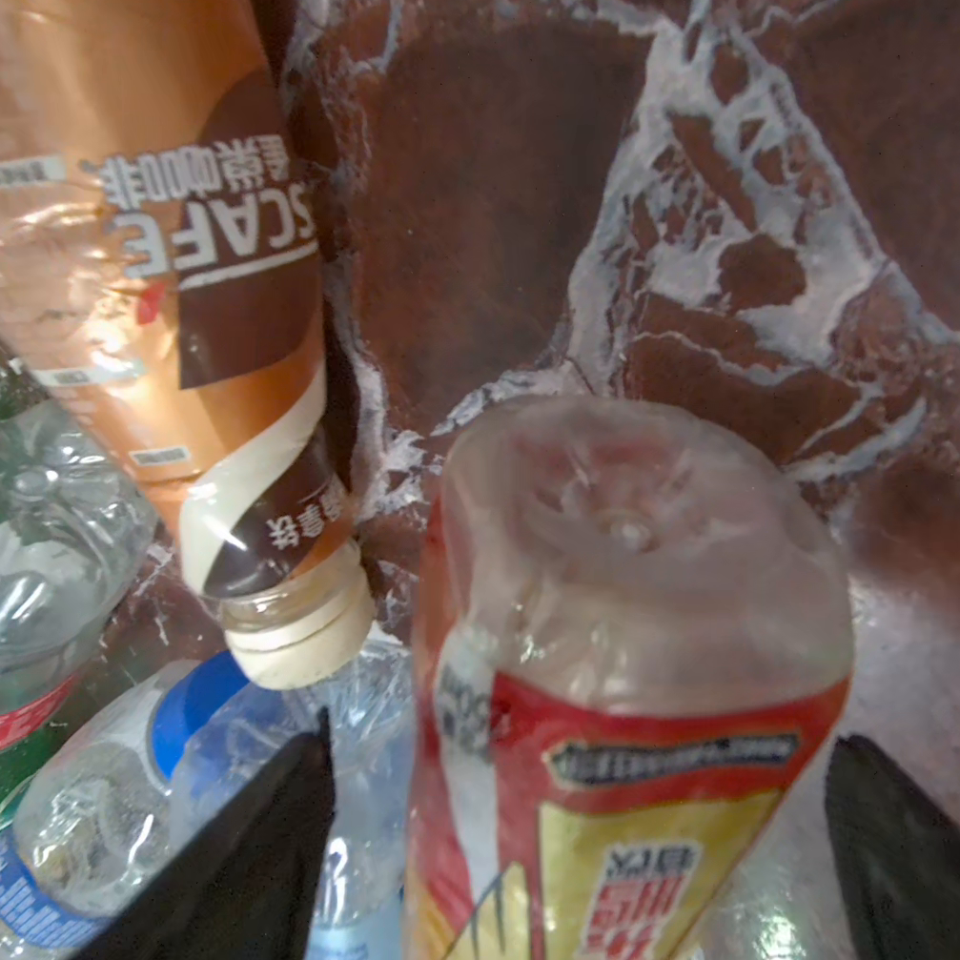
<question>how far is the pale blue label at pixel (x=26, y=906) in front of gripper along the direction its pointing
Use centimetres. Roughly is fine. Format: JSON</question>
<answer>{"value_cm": 4}</answer>
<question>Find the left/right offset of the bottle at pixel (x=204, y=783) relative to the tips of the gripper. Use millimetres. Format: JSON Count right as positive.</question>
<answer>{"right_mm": -75}</answer>
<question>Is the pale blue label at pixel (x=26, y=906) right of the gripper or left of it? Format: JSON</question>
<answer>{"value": "left"}</answer>
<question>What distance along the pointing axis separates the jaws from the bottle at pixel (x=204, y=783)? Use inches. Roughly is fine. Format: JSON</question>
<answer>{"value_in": 1}</answer>
